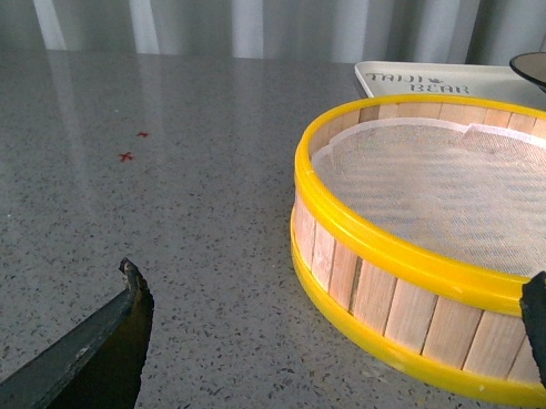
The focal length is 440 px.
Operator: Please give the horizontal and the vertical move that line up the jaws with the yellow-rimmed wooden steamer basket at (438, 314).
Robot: 52 mm right / 63 mm down
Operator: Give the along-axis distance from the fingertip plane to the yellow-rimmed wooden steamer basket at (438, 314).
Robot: 59 mm
